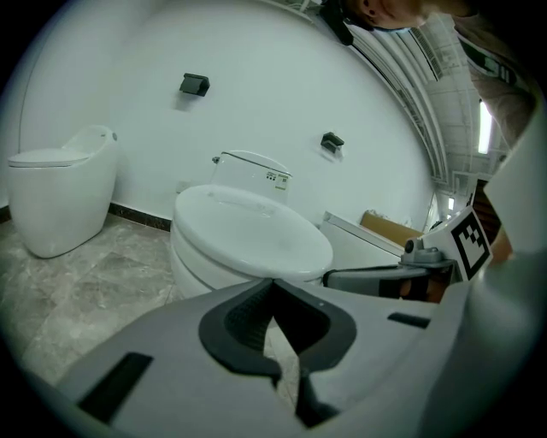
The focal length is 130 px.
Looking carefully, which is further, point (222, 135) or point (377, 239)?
point (222, 135)

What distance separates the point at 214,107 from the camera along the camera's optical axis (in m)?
0.683

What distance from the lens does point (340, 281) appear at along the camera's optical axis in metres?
0.118

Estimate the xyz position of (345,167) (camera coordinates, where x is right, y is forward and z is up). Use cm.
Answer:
(70.1, 110.7, 47.9)

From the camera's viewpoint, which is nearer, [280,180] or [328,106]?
[280,180]

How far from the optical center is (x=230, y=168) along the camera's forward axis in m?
0.552

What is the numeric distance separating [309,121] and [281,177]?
27.17 inches

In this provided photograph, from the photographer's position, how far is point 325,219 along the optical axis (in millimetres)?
1004

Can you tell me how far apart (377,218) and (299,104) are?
4.464ft

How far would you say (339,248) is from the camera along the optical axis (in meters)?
0.807

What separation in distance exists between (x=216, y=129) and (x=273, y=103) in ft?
1.505

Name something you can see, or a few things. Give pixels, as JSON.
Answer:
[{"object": "white wall", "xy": [255, 85]}]

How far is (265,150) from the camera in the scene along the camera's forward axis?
0.873 m

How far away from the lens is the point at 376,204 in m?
1.400

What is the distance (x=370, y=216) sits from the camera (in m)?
1.282

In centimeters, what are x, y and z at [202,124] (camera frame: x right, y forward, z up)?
(-47.8, 69.6, 62.4)

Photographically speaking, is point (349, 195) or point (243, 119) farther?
point (349, 195)

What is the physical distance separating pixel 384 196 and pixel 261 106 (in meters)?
1.790
